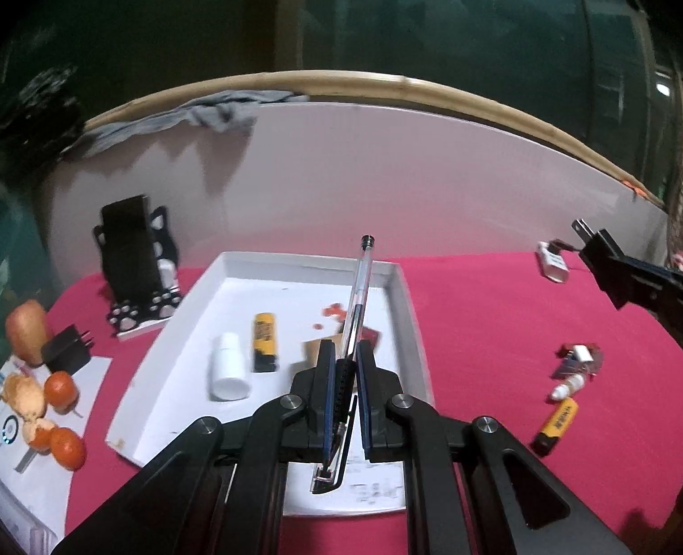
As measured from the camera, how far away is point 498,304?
14.34 inches

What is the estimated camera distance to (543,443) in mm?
167

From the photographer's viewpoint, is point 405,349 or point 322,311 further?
point 322,311

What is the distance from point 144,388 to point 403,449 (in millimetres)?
240

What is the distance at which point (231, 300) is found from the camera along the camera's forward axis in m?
0.347

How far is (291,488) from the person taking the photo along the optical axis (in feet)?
0.524

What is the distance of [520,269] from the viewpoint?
0.456 meters

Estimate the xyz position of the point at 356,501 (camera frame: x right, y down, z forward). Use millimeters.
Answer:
(11, 165, 154)

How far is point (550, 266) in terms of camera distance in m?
0.423

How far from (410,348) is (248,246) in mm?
284

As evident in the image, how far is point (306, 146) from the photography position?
1.154ft

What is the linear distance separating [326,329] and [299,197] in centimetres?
19.7

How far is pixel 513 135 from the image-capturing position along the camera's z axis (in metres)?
0.392

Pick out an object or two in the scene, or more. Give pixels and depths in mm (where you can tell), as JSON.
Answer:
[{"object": "clear pen", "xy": [356, 299]}, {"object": "white bottle", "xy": [229, 369], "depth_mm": 213}, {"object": "yellow lighter", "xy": [265, 342], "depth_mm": 272}, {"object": "white tray", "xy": [404, 303], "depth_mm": 310}]

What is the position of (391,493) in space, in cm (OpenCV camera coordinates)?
(3.8, 16.3, 15.9)

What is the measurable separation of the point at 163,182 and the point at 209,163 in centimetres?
7.9

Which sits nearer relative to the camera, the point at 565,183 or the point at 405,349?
the point at 405,349

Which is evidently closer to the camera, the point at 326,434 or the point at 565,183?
the point at 326,434
